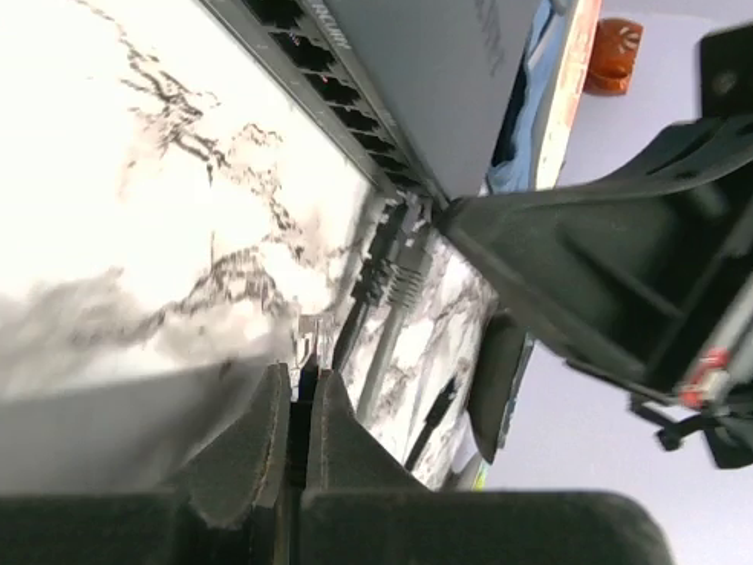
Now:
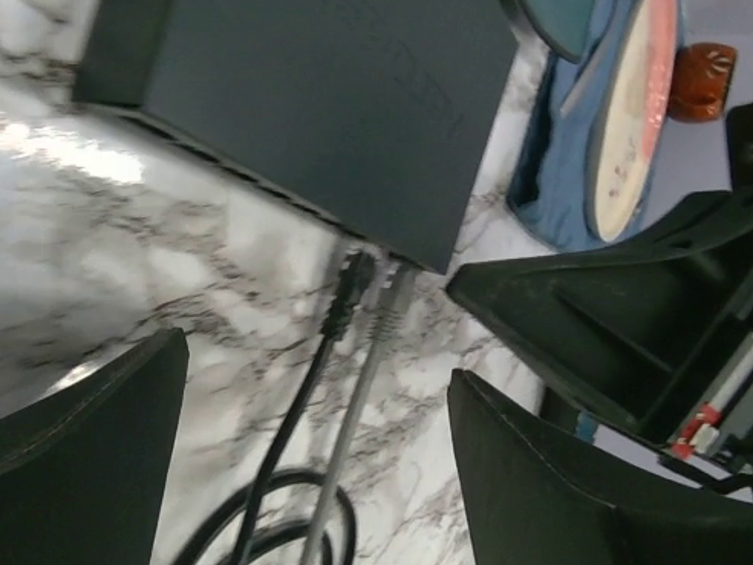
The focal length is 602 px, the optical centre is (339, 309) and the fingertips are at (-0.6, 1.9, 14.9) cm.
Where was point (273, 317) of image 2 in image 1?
[312, 279]
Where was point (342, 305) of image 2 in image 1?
[378, 263]
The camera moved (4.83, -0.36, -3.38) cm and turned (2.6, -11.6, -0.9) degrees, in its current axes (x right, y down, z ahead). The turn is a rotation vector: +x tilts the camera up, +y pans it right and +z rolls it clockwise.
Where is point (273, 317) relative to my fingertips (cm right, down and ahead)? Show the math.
Match in image 1: (312, 279)
Lens distortion: small
With the camera's turn undone = (312, 279) rotated by (-2.6, 11.6, 0.9) degrees = (435, 307)
Parallax in x = 435 − 273 = 162 px
Pixels from centre = 435 − 339 = 96 px
Depth = (focal length × move right − pixels from centre × move ahead) ÷ parallax = (602 × 4.83 − 96 × (-3.38)) ÷ 162 = (2907.66 − (-324.48)) ÷ 162 = 3232.14 ÷ 162 = 20.0 cm
Right of the camera = (x − centre x) × depth ÷ focal length = (273 − 339) × 20.0 ÷ 602 = -2.2 cm
Down from the camera = (y − centre y) × depth ÷ focal length = (317 − 309) × 20.0 ÷ 602 = 0.3 cm
From the fingertips = (right, down, depth) − fingertips = (-2.2, 0.3, 20.0) − (-0.6, 1.9, 14.9) = (-1.6, -1.6, 5.1) cm
Would the fingertips close on that exact spot? no
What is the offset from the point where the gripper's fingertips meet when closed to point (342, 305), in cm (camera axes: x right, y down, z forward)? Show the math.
Match in image 1: (378, 263)
Lens distortion: small
With the camera's turn undone = (378, 263) rotated by (-2.6, 11.6, 0.9) degrees = (504, 291)
Parallax in x = 504 − 342 = 162 px
Pixels from centre = 504 − 339 = 165 px
Depth = (focal length × move right − pixels from centre × move ahead) ÷ parallax = (602 × 4.83 − 165 × (-3.38)) ÷ 162 = (2907.66 − (-557.7)) ÷ 162 = 3465.36 ÷ 162 = 21.4 cm
Right of the camera = (x − centre x) × depth ÷ focal length = (342 − 339) × 21.4 ÷ 602 = 0.1 cm
Down from the camera = (y − centre y) × depth ÷ focal length = (305 − 309) × 21.4 ÷ 602 = -0.1 cm
From the fingertips = (right, down, depth) − fingertips = (0.1, -0.1, 21.4) − (-0.6, 1.9, 14.9) = (0.7, -2.0, 6.5) cm
Would the fingertips close on that exact spot? no
